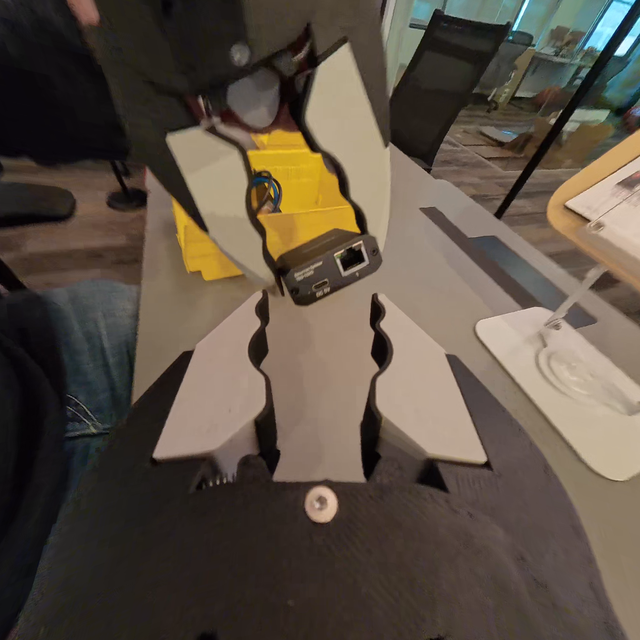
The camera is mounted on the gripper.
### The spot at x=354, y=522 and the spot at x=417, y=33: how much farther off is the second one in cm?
393.1 cm.

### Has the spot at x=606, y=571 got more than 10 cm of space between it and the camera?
Yes.

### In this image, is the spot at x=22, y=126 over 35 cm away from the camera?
No.

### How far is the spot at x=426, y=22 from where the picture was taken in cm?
405.4 cm.

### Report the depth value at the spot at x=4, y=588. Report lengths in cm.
17.5 cm.

